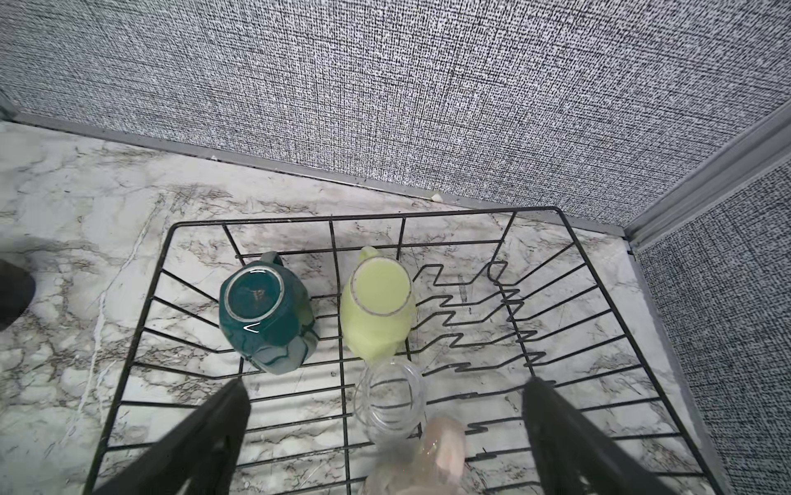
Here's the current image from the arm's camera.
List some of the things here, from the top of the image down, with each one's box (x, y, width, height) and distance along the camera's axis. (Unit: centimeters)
1. black wire dish rack: [85, 207, 637, 288]; 36.0 cm
2. yellow mug: [340, 246, 77, 116]; 23.8 cm
3. teal mug: [220, 252, 98, 123]; 21.9 cm
4. clear glass cup: [353, 357, 73, 87]; 23.1 cm

